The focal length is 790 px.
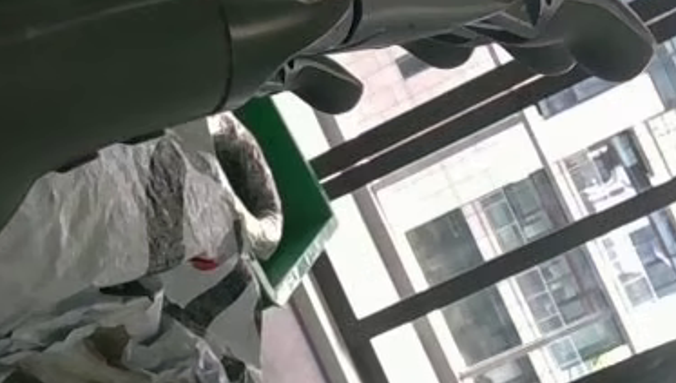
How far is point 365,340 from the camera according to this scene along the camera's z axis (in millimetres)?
2818

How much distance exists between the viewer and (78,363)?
312mm

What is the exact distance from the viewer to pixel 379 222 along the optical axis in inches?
111.93

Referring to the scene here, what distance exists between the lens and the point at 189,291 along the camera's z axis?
0.38 meters

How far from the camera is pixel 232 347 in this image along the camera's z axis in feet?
1.29

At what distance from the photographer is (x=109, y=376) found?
1.051ft
